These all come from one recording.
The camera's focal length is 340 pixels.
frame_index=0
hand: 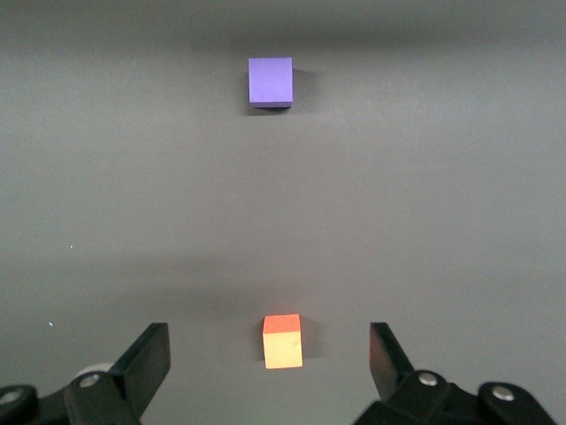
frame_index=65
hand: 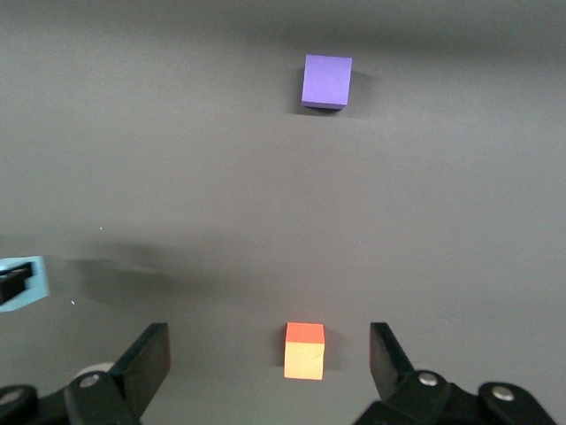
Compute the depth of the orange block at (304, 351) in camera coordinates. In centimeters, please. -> I'd estimate 53.4 cm.
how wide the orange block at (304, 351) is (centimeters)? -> Around 6.2 cm, I'd say.
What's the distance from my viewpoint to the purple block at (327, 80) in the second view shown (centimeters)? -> The camera is 46.1 cm from the purple block at (327, 80) in the second view shown.
